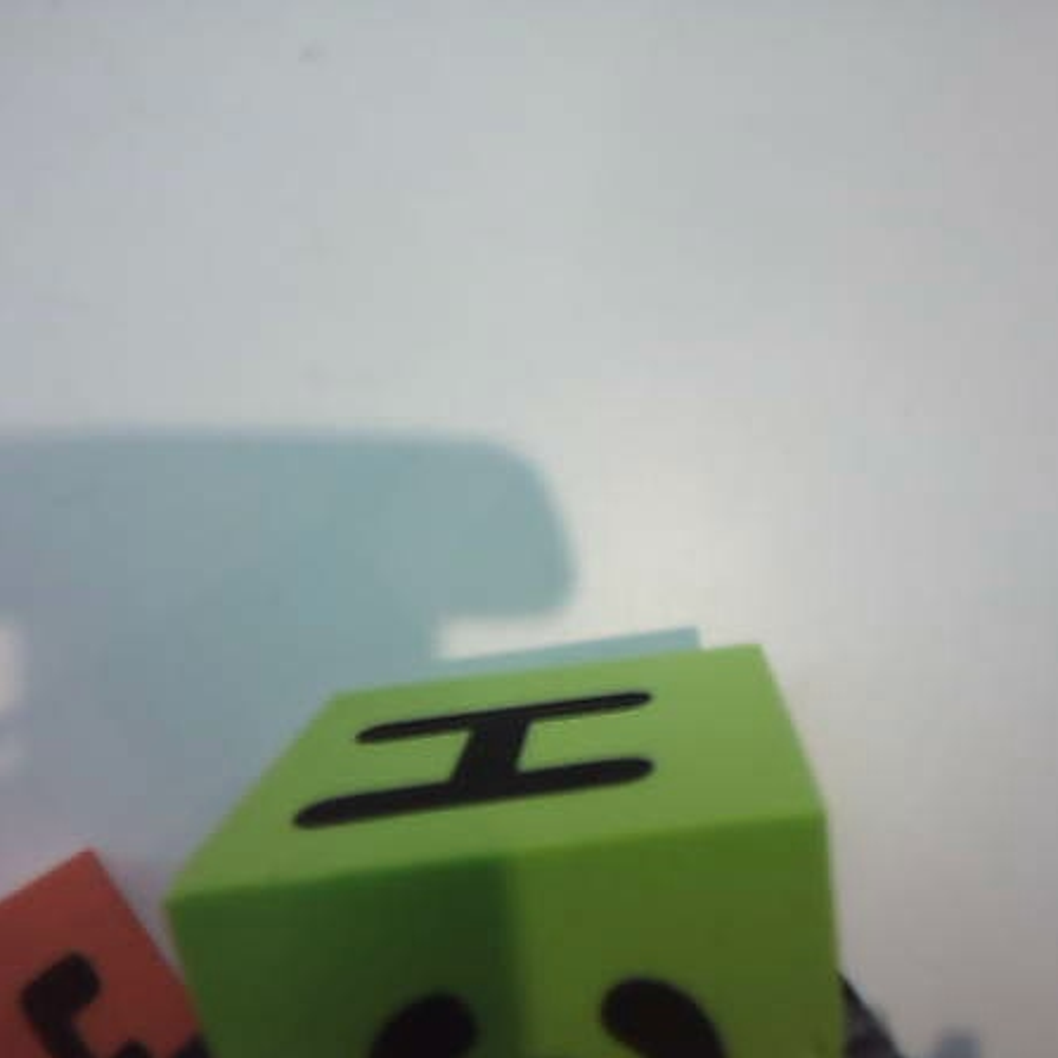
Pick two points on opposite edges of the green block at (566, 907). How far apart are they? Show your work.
True span ~ 5.0 cm
Opposite edges: (178, 940), (829, 885)
Apparent span = sqrt((829 - 178)**2 + (940 - 885)**2) = 653 px
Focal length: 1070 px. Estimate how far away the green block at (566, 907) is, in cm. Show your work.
Depth = focal length * true span / apparent span = 1070 * 5.0 / 653 = 8.2 cm
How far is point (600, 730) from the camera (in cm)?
11.1
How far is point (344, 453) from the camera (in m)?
0.15
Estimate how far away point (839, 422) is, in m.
0.16
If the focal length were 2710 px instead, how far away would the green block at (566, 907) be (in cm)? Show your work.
Depth = focal length * true span / apparent span = 2710 * 5.0 / 653 = 20.8 cm
